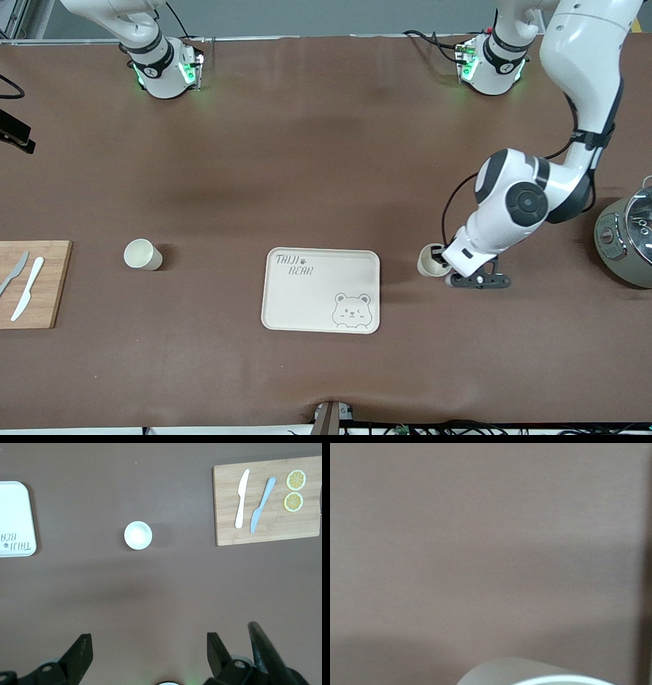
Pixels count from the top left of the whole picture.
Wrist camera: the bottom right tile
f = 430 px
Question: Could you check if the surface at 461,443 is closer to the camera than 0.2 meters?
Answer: nope

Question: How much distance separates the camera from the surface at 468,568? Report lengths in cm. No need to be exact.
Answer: It's roughly 27 centimeters from the lens.

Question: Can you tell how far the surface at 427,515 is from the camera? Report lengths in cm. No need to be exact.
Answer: About 27 centimeters.

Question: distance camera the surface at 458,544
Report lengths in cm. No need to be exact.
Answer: 27 centimeters from the camera.

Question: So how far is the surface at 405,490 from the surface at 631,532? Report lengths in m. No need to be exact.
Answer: Around 0.15 meters.

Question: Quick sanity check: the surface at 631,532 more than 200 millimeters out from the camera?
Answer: yep

